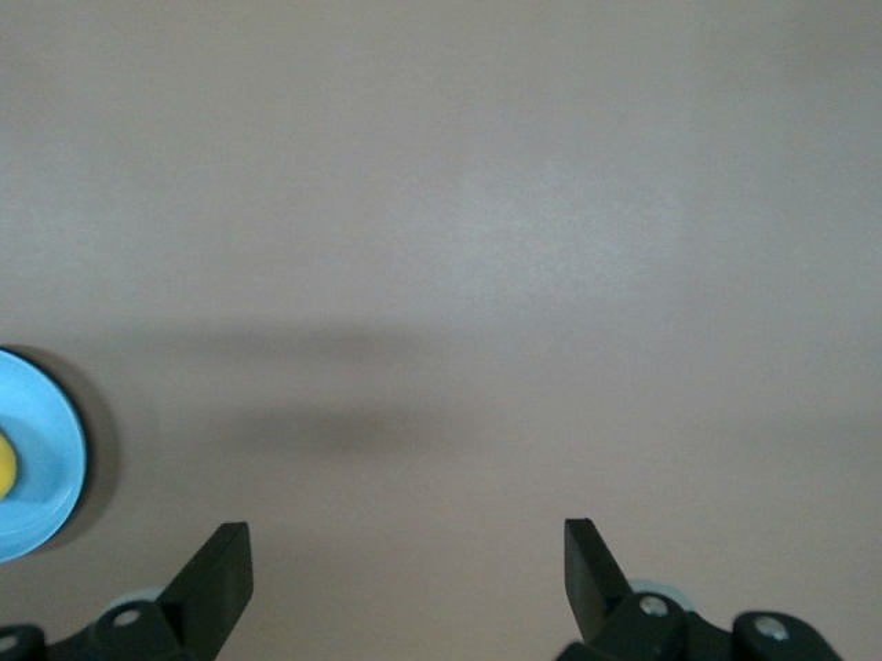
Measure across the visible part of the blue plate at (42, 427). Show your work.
True size ≈ 15.3 cm
Opposite edges: (43, 373), (43, 543)
Size in the image = 543 − 373 = 170 px
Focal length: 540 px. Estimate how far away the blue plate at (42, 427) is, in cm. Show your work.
Depth = focal length × true size ÷ size in the image = 540 × 15.3 ÷ 170 = 48.6 cm
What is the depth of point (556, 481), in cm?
49.4
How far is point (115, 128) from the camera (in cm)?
46.3
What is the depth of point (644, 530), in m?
0.499
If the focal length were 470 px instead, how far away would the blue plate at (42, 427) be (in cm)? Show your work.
Depth = focal length × true size ÷ size in the image = 470 × 15.3 ÷ 170 = 42.3 cm
